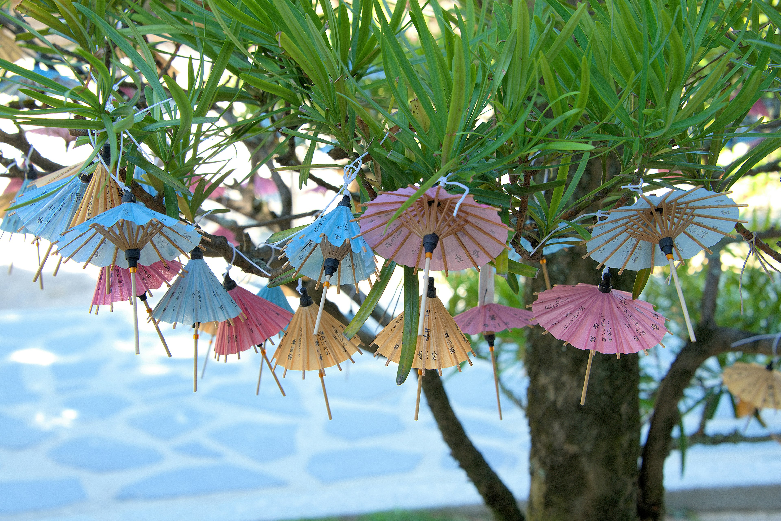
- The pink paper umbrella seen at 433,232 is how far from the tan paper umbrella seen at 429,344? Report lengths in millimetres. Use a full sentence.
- In the real scene, the tan paper umbrella seen at 429,344 and the pink paper umbrella seen at 433,232 are separated by 169 millimeters, point to point.
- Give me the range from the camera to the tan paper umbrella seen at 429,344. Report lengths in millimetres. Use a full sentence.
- The estimated depth of the tan paper umbrella seen at 429,344 from the camera is 785 millimeters.
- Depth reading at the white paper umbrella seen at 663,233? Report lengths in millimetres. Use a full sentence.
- Judging by eye, the white paper umbrella seen at 663,233 is 698 millimeters from the camera.
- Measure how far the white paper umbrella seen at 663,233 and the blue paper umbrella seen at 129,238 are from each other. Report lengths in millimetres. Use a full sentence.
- Taking depth into account, the white paper umbrella seen at 663,233 and the blue paper umbrella seen at 129,238 are 527 millimeters apart.
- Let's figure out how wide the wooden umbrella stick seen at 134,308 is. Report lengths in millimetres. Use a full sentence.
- The true width of the wooden umbrella stick seen at 134,308 is 5 millimeters.
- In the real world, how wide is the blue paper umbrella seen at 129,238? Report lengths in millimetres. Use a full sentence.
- The real-world width of the blue paper umbrella seen at 129,238 is close to 140 millimeters.
